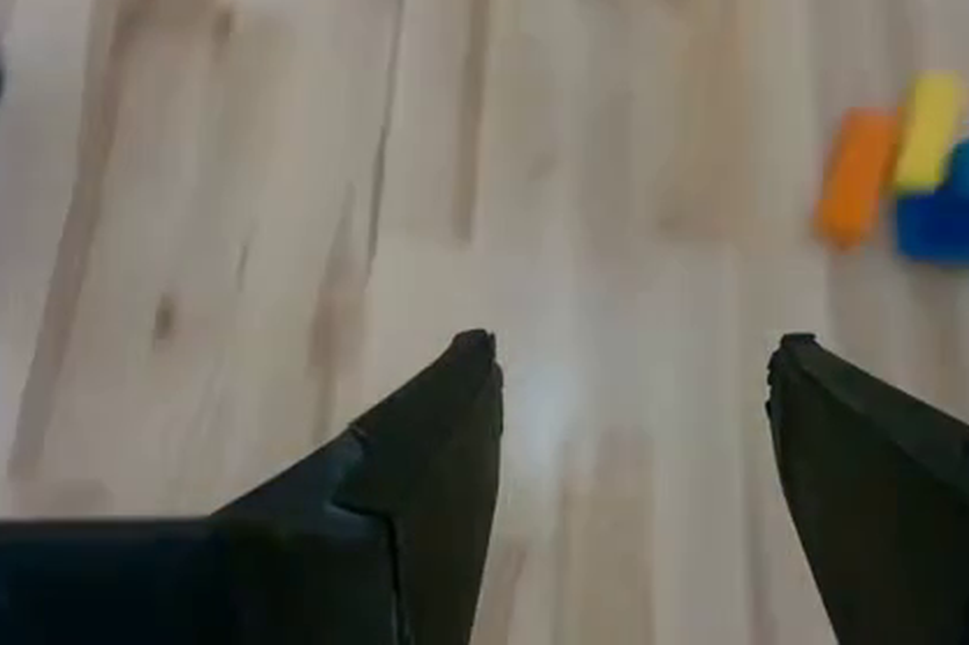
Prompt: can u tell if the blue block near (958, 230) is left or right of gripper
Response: right

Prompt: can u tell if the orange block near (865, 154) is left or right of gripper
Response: right

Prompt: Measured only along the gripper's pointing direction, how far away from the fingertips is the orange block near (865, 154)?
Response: 28 cm

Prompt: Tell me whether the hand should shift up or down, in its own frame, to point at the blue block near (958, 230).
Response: down

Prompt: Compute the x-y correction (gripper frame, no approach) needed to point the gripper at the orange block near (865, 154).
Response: right 14 cm, down 4 cm

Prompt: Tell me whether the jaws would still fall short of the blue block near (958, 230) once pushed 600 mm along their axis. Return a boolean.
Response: false

